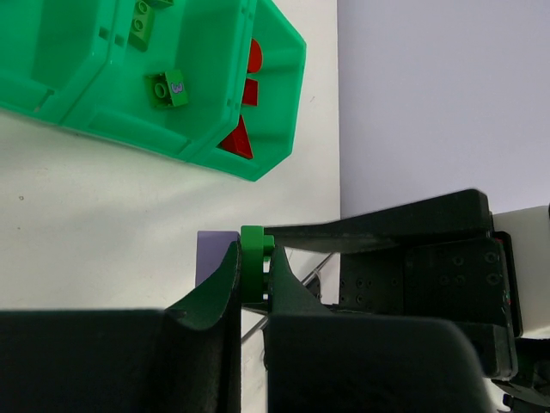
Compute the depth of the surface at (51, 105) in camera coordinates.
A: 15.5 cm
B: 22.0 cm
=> B: 22.0 cm
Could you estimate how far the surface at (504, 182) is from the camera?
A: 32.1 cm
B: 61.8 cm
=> B: 61.8 cm
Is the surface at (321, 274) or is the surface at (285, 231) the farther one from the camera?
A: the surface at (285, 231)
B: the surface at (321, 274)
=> B: the surface at (321, 274)
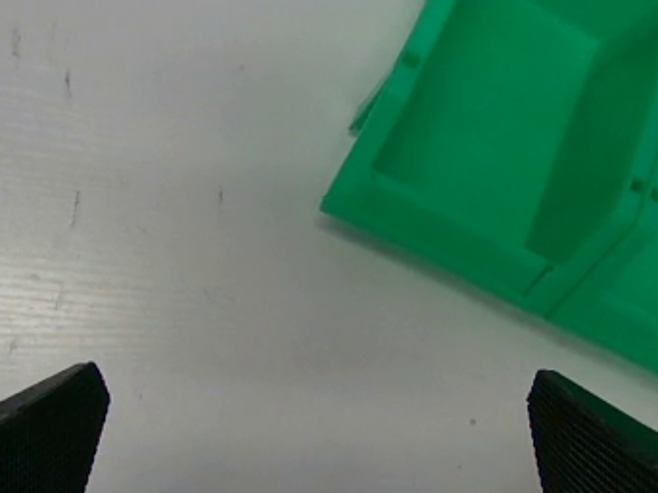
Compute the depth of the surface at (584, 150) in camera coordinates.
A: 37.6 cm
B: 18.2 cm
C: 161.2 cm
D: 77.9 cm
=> A: 37.6 cm
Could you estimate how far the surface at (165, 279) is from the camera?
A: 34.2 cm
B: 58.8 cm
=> A: 34.2 cm
